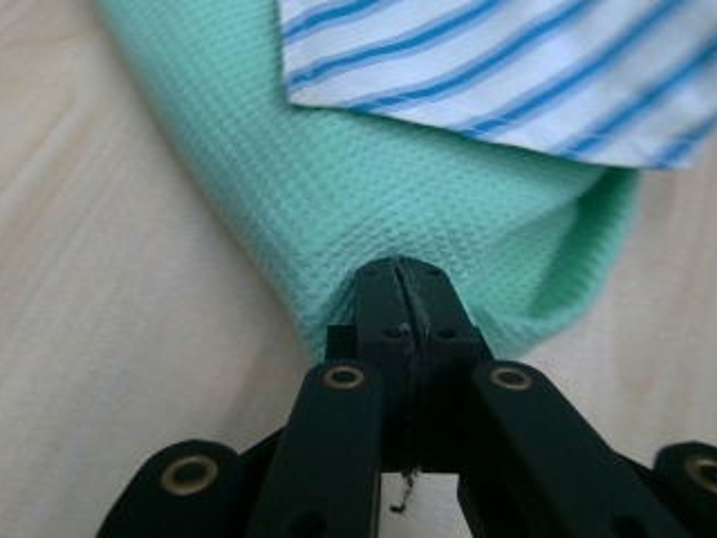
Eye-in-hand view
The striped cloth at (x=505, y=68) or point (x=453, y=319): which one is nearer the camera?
point (x=453, y=319)
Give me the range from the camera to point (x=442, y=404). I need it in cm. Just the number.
7.6
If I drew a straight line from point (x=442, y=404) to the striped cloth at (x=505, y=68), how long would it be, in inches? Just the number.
3.5
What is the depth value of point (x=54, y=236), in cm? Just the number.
11.1
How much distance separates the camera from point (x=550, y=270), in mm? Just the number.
113
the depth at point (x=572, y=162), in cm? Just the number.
12.2
